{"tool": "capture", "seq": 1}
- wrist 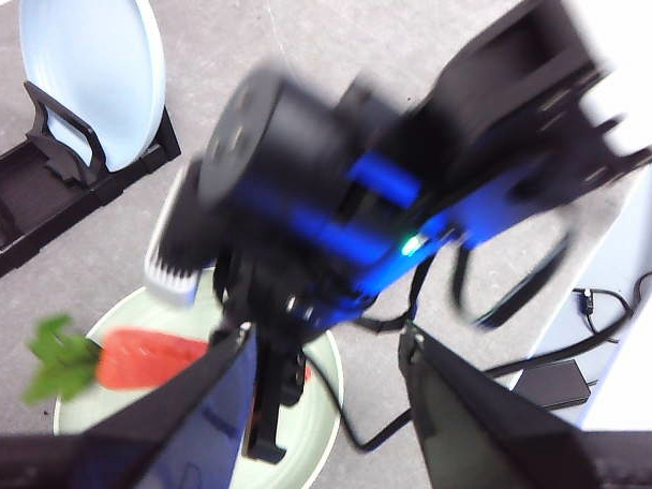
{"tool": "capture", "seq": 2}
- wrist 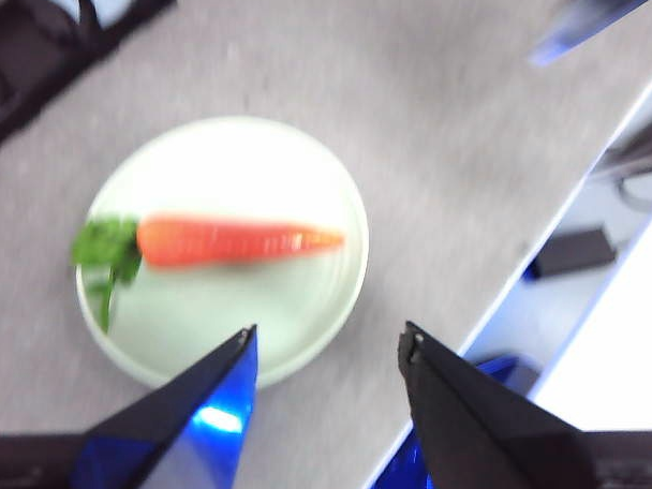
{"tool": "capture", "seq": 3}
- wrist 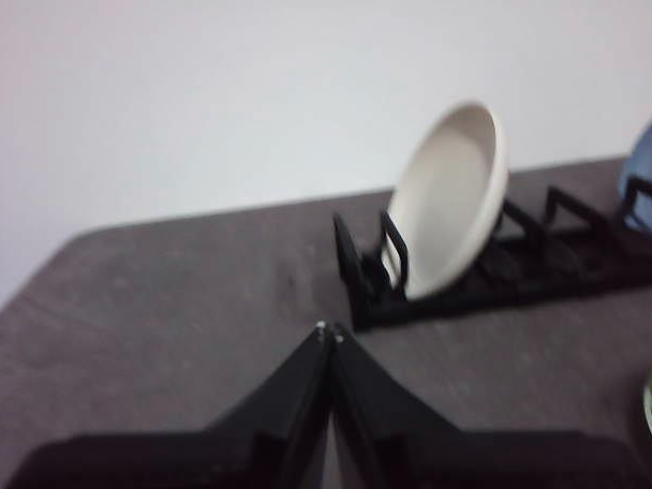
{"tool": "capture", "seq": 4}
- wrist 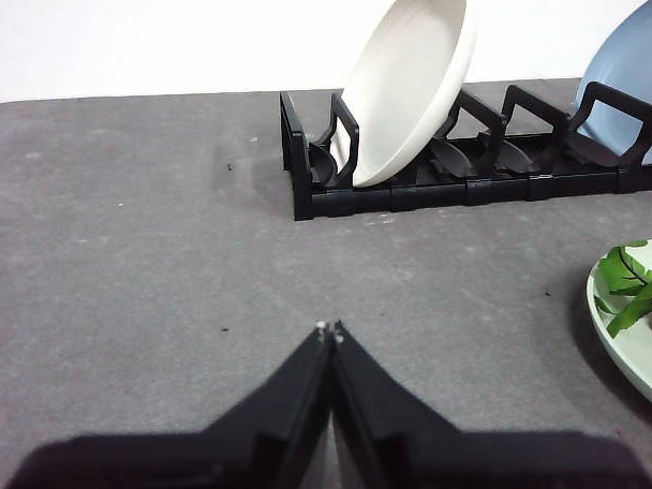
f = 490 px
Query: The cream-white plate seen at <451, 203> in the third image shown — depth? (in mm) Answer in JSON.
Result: {"answer_mm": 483}
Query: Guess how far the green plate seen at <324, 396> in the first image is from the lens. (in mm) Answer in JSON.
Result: {"answer_mm": 364}
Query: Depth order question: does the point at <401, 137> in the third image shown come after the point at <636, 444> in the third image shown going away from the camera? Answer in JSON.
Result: {"answer": true}
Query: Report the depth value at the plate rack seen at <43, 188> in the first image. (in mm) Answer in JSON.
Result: {"answer_mm": 478}
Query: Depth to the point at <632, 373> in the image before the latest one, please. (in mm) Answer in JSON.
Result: {"answer_mm": 366}
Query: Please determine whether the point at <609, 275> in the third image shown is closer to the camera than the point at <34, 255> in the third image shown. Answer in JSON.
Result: {"answer": true}
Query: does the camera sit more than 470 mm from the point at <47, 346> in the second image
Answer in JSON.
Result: {"answer": false}
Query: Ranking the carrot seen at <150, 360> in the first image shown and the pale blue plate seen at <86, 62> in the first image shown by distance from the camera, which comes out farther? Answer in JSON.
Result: {"answer": "pale blue plate"}
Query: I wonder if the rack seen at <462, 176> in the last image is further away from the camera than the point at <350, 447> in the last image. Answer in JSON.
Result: {"answer": true}
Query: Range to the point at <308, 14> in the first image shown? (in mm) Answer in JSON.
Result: {"answer_mm": 659}
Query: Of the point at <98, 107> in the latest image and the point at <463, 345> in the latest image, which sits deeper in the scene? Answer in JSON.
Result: {"answer": "point at <98, 107> in the latest image"}
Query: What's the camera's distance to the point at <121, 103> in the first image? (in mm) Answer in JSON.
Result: {"answer_mm": 448}
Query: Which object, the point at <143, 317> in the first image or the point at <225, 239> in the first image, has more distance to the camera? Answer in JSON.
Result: {"answer": "point at <143, 317> in the first image"}
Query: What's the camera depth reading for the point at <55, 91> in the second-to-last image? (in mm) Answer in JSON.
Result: {"answer_mm": 710}
